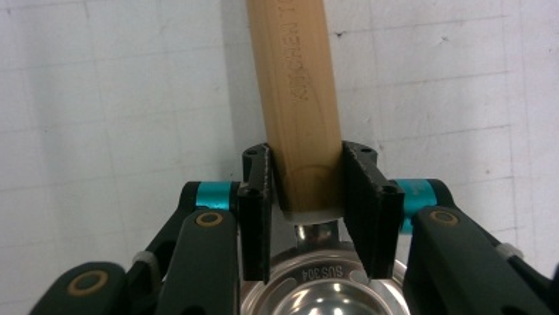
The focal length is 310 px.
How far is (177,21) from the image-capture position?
10.1 cm

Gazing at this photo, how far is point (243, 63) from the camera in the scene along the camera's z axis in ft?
0.341

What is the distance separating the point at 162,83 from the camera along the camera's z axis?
4.04 inches

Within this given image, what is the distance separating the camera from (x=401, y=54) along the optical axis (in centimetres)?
10.8

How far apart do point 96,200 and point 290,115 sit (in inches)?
2.91

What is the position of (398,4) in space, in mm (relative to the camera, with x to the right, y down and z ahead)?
(41, -53, 106)

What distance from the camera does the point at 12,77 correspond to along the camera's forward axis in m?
0.099

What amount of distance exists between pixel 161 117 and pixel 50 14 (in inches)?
1.89

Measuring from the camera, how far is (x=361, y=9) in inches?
4.15

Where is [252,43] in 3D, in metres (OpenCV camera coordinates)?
(-0.008, -0.032, 0.086)

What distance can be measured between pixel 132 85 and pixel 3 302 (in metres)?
0.088

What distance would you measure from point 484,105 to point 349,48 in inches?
2.09

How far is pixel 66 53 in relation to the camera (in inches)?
3.92

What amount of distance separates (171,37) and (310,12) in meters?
0.049

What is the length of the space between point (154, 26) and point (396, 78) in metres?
0.084

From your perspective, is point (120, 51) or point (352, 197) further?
point (120, 51)

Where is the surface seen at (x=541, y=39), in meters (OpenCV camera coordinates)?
(0.093, -0.042, 0.111)

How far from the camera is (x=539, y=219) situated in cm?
11.6

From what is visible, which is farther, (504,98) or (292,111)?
(504,98)

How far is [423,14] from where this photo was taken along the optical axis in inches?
4.21

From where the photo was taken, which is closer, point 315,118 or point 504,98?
point 315,118
